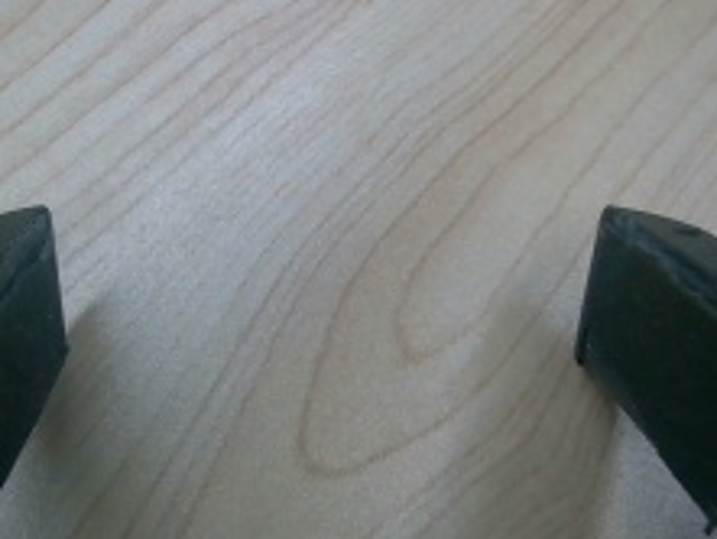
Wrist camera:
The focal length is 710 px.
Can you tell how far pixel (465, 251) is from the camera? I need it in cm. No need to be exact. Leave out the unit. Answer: 11
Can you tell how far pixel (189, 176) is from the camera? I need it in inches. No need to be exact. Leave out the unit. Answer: 4
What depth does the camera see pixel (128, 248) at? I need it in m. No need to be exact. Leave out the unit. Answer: 0.11
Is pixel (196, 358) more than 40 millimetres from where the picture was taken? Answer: yep
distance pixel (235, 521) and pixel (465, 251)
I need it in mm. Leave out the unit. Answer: 53
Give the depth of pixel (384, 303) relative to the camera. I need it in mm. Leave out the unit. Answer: 108
